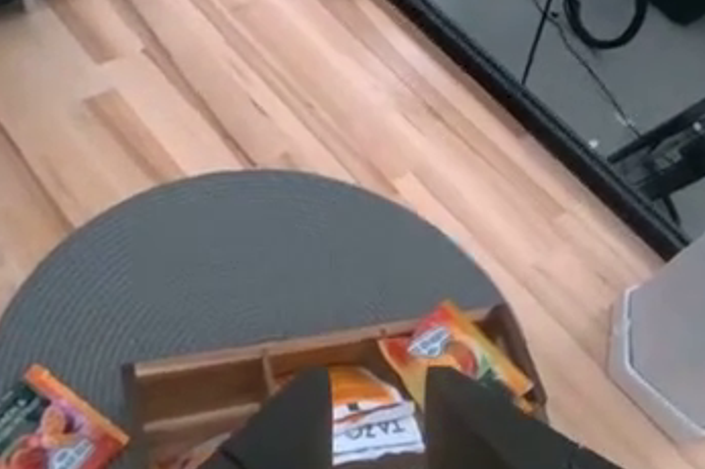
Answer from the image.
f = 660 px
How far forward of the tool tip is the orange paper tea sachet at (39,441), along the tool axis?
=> 234 millimetres
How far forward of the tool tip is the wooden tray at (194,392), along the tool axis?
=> 251 millimetres
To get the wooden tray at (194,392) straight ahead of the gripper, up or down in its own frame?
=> down
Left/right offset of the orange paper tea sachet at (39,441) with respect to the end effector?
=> 178 millimetres left
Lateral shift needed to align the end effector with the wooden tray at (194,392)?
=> 88 millimetres left
